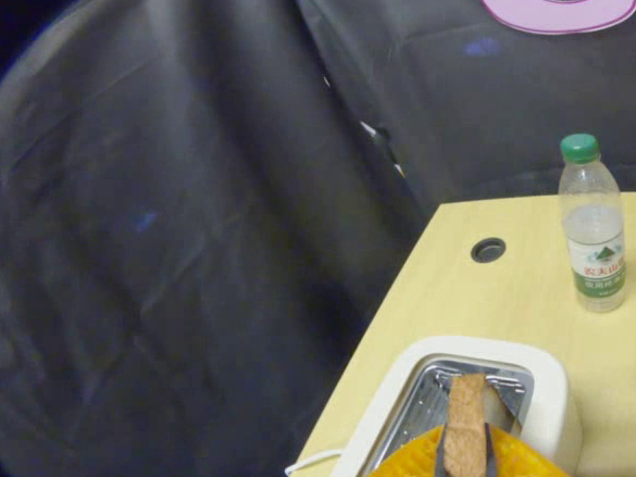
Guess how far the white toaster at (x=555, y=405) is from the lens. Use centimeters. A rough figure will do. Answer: Maybe 13 cm.
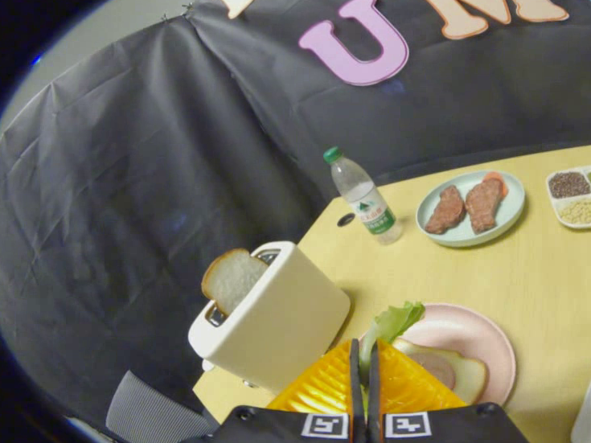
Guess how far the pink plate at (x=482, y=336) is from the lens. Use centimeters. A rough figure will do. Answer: Maybe 20 cm.
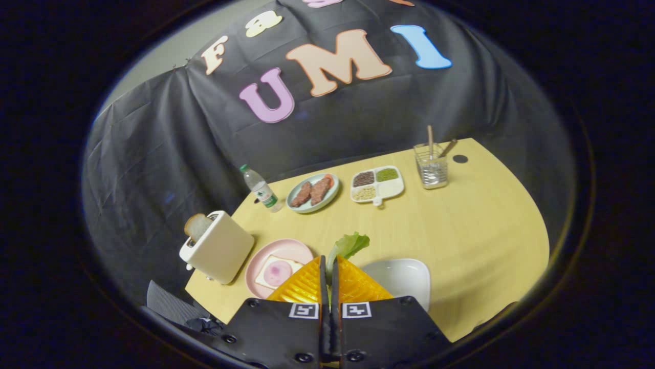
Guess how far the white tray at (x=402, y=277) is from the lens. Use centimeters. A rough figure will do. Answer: Maybe 24 cm.
